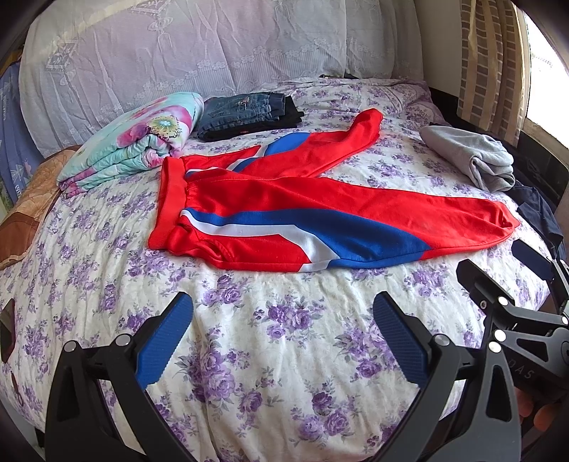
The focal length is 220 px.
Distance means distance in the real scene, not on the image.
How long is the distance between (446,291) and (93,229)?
1.841 feet

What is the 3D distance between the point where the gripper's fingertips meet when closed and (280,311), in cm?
8.5

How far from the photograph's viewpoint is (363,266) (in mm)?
227

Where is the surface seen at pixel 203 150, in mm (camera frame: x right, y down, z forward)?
(-199, -212, 500)

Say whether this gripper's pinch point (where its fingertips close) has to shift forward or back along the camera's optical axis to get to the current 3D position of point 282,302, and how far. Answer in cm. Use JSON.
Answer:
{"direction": "forward", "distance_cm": 8.2}

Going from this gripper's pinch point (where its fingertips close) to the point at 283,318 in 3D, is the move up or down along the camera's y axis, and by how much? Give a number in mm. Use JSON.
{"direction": "down", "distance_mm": 45}

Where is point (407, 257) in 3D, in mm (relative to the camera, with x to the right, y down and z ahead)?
(144, 27, 223)

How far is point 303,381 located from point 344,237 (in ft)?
0.549

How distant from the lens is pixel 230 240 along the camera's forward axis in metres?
0.260

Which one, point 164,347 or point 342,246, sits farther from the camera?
point 342,246

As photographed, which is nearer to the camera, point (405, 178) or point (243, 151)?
point (405, 178)

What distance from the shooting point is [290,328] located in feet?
0.626

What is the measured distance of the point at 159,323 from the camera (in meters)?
0.076

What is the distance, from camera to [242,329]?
19.0 cm

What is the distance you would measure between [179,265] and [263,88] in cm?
75.0

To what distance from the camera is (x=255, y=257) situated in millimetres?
243

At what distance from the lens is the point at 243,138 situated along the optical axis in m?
0.532

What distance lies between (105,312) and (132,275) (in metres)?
0.062

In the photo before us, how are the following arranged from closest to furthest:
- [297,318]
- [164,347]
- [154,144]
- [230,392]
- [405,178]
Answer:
[164,347] < [230,392] < [297,318] < [405,178] < [154,144]

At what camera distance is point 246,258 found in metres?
0.244

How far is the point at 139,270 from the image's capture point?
22.9cm

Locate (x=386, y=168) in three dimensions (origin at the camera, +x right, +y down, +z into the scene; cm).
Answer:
(21.4, -13.6, 40.2)

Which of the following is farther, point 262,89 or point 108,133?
point 262,89

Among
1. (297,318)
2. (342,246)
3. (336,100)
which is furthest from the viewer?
(336,100)

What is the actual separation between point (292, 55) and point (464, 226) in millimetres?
794

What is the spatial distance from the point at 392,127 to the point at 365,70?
34.9cm

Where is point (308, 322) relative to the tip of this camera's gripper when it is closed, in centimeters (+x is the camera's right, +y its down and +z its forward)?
(2.4, 4.8, 6.3)
